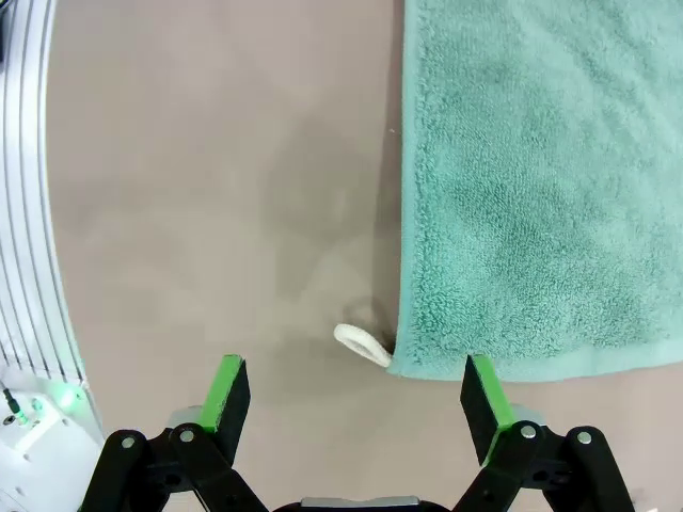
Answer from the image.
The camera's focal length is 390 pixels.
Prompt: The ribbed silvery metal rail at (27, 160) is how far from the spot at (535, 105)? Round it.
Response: Approximately 0.42 m.

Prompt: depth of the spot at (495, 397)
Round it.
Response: It's roughly 0.10 m from the lens.

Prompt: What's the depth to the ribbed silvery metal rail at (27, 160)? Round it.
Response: About 0.28 m.

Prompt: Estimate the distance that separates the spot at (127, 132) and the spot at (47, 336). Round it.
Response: Close to 0.34 m.

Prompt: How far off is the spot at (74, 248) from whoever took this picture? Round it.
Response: The spot at (74, 248) sits about 0.17 m away.

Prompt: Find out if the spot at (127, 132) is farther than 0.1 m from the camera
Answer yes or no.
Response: yes

